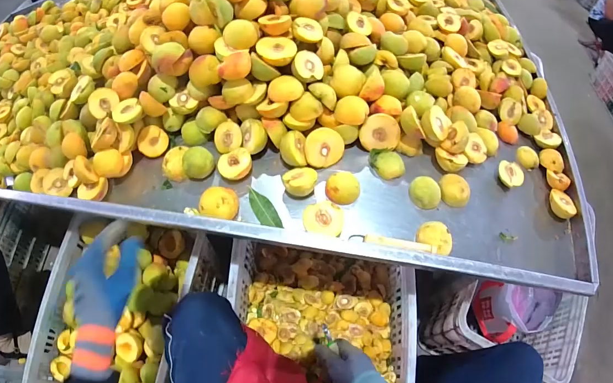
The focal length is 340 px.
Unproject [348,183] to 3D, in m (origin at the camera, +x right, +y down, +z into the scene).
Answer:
(0.069, -0.013, 0.557)

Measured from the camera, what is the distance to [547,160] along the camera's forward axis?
2.000 feet

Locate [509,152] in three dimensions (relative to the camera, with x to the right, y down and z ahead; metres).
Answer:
(0.457, -0.105, 0.667)

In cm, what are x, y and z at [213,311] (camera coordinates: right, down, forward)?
(-14.7, 19.0, 50.2)

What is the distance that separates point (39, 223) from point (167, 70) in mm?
797

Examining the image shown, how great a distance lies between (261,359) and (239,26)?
57.2 cm

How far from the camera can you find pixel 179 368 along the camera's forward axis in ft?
1.497

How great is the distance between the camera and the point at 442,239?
0.505 meters

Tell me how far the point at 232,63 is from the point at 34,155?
47.6 centimetres

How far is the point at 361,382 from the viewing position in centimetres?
38.8

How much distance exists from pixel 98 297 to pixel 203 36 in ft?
1.523

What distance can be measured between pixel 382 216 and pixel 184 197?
1.123 ft

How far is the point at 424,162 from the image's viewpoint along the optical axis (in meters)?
0.615

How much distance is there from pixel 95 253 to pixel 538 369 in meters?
0.626

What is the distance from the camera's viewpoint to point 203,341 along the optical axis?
1.537ft

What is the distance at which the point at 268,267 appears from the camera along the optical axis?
0.797 m

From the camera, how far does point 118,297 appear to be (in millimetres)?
342

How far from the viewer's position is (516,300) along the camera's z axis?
804mm
